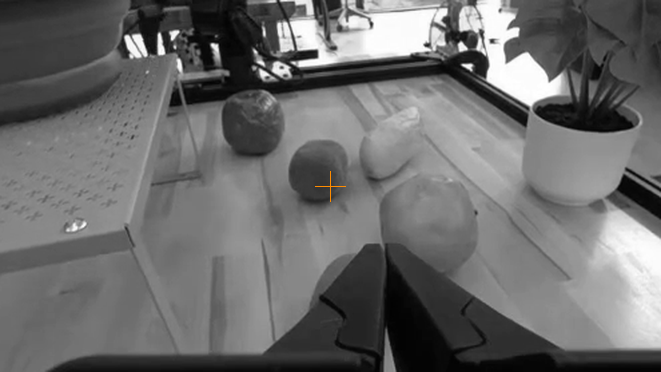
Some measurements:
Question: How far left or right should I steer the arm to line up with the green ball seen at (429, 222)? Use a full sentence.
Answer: In the left-right direction, the green ball seen at (429, 222) is displaced from the claw by 4.6 cm right.

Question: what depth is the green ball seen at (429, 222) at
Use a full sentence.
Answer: From where the picture was taken, the green ball seen at (429, 222) is about 30.8 cm away.

